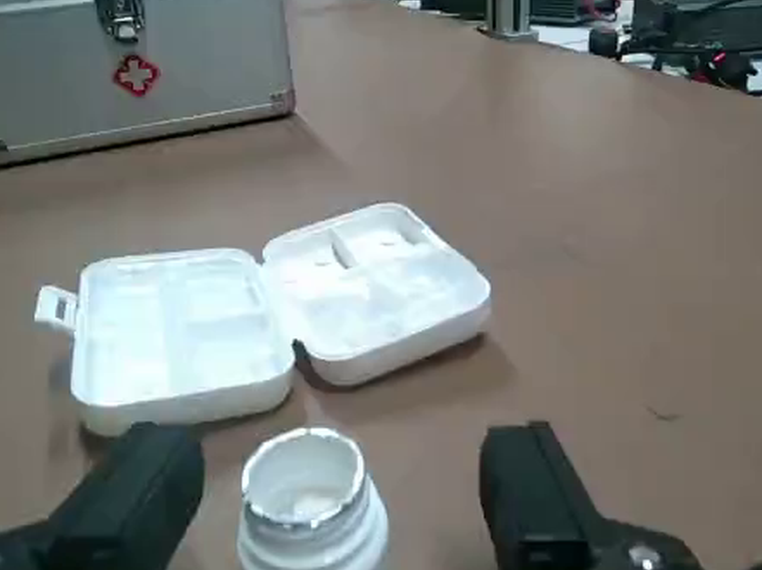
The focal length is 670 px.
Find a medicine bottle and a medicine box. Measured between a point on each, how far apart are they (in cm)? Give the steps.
Medicine bottle: pixel (311, 548), depth ≈ 13.1 cm
Medicine box: pixel (280, 310), depth ≈ 27.3 cm
Gap across the image ≈ 4.1 cm
Depth gap = 27.3 - 13.1 = 14.2 cm
Straight-line distance = √(gap across the image² + depth gap²) = √(4.1² + 14.2²) = 14.8 cm
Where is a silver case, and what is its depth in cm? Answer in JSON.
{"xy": [113, 21], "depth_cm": 48.3}
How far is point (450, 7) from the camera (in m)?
1.028
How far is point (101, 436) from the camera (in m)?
0.232
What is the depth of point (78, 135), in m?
0.511
